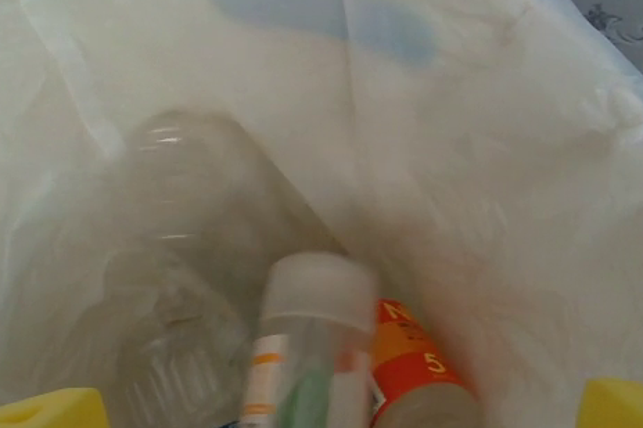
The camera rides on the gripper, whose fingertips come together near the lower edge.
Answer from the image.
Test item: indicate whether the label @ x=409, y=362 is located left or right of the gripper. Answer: From what I can see, right.
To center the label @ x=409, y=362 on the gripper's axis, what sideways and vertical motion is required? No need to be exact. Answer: You'd move 3 cm right and 9 cm down.
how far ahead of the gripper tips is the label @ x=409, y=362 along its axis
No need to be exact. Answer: Roughly 11 cm ahead of the tips.
